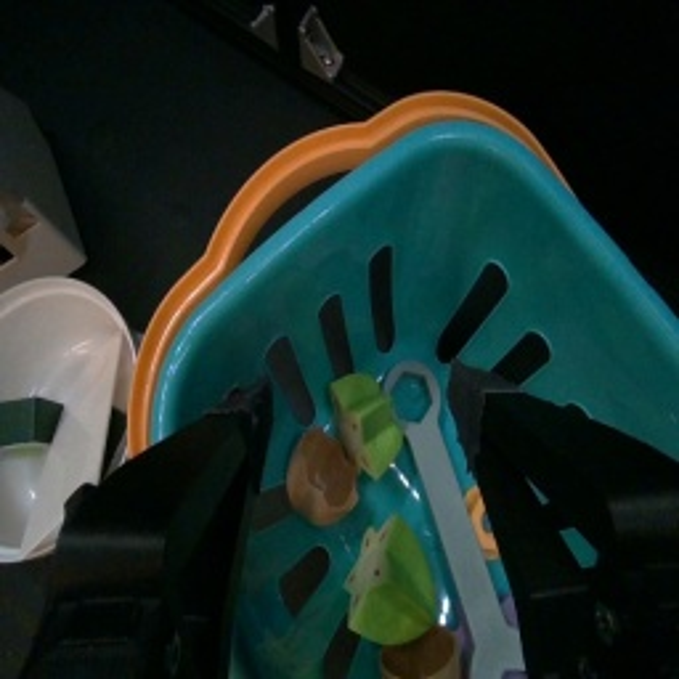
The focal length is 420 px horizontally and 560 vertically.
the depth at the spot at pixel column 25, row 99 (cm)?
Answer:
35
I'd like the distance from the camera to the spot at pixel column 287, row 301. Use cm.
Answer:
18
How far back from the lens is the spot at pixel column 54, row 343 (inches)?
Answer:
11
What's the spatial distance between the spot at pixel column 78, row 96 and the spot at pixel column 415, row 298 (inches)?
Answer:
12
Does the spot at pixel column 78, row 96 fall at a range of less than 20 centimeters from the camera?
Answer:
No.
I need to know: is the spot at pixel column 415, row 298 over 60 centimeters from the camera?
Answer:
No.
